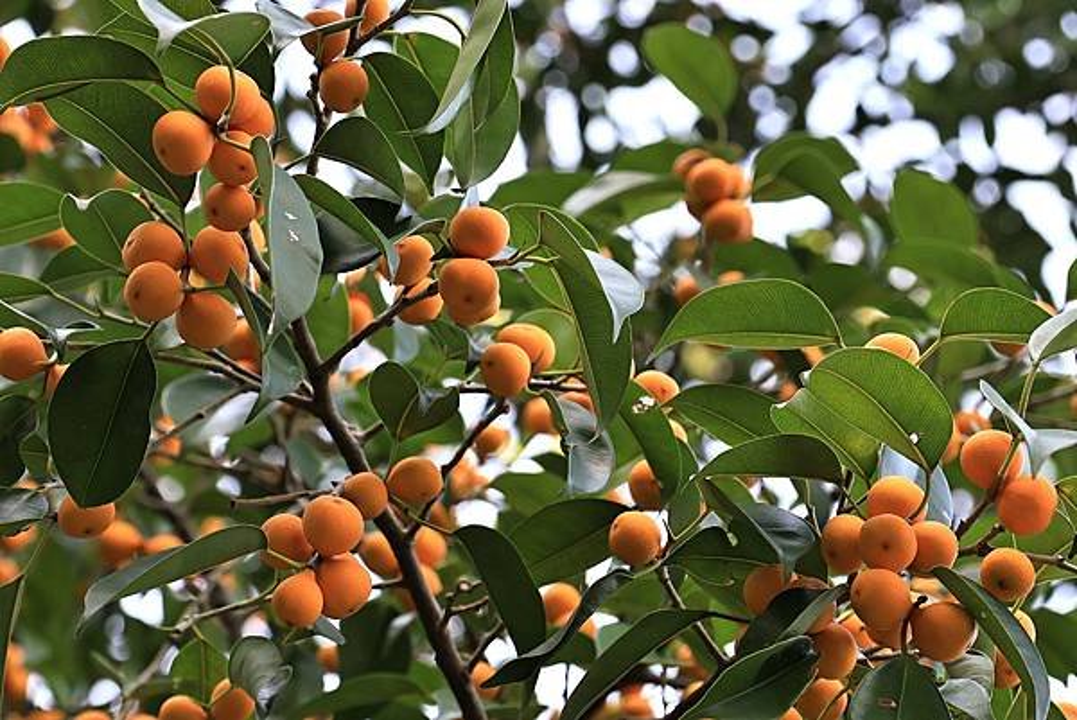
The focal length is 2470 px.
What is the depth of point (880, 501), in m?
0.669
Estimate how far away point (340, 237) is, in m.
0.690
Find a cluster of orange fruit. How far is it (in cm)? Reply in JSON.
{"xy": [169, 273], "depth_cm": 67.1}
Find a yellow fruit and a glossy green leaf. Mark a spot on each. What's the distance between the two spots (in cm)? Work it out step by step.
Yellow fruit: at (341, 586), depth ≈ 69.9 cm
Glossy green leaf: at (591, 316), depth ≈ 68.9 cm
Gap in the image plane ≈ 10.3 cm
Depth gap = 69.9 - 68.9 = 1.0 cm
Total distance = sqrt(gap in the image plane^2 + depth gap^2) = sqrt(10.3^2 + 1.0^2) = 10.3 cm
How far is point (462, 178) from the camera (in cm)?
72.1
